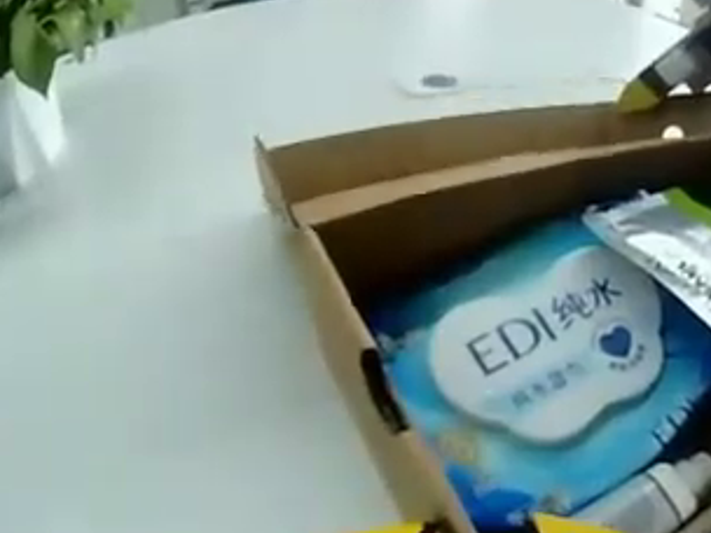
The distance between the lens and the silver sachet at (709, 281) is one hundred seventy-two millimetres.
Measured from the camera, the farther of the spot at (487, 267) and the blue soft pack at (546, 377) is the spot at (487, 267).
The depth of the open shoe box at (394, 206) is one hundred ninety-three millimetres.
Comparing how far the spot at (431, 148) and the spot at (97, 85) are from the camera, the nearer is the spot at (431, 148).
